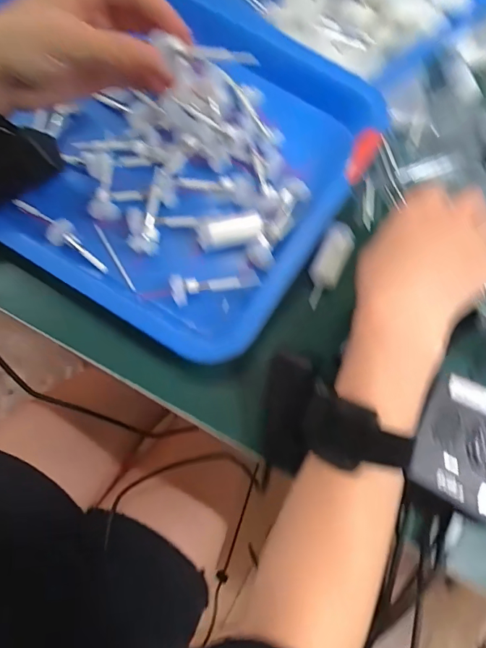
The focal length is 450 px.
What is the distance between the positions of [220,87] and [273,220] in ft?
0.384

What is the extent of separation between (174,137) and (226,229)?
0.085m

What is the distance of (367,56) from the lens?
399 mm

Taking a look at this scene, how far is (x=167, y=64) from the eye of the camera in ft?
0.890

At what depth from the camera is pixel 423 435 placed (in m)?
0.272

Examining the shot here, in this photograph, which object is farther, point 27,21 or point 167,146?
point 167,146

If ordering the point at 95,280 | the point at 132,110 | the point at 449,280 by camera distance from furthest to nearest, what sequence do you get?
the point at 132,110, the point at 95,280, the point at 449,280

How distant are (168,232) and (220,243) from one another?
0.132ft

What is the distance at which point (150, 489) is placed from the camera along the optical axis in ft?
1.648

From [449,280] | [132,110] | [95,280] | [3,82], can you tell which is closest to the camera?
[449,280]

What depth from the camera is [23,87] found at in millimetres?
271

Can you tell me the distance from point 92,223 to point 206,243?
0.091 m

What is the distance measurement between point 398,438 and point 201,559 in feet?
1.105

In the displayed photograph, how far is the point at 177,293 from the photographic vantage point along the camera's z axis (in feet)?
1.070

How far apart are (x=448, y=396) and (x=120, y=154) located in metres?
0.295

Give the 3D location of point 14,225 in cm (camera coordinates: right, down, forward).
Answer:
(-16.7, -7.2, 32.7)

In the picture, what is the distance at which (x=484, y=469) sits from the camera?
0.274 meters

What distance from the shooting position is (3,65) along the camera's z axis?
258 mm

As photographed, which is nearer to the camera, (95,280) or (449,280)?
(449,280)

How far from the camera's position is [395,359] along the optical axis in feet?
0.767

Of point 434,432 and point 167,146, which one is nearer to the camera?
point 434,432

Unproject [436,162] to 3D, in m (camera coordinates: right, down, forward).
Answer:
(0.155, -0.129, 0.359)

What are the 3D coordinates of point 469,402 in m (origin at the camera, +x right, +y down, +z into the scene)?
(0.143, 0.050, 0.284)
